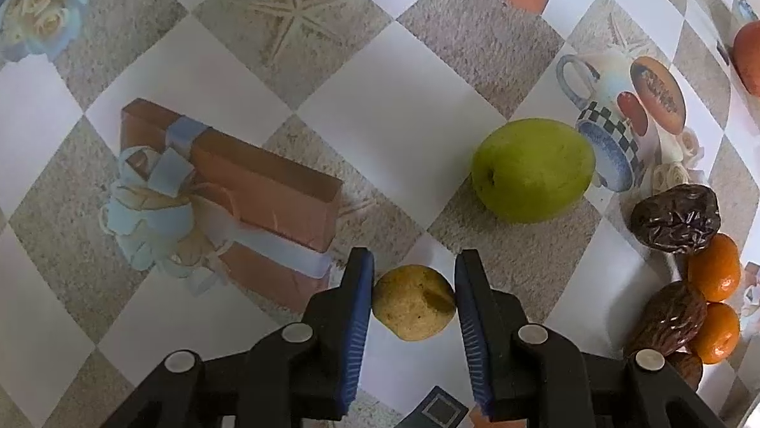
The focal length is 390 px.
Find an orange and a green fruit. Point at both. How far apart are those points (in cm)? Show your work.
Orange: pixel (715, 272), depth ≈ 15.2 cm
Green fruit: pixel (531, 169), depth ≈ 12.4 cm
Offset in the image plane ≈ 13.3 cm
Depth offset = 15.2 − 12.4 = 2.8 cm
Distance = √(offset in the image plane² + depth offset²) = √(13.3² + 2.8²) = 13.6 cm
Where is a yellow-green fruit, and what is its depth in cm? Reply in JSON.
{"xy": [415, 302], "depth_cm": 11.2}
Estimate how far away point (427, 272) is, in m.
0.118
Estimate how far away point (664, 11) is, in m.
0.221
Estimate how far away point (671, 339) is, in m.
0.137
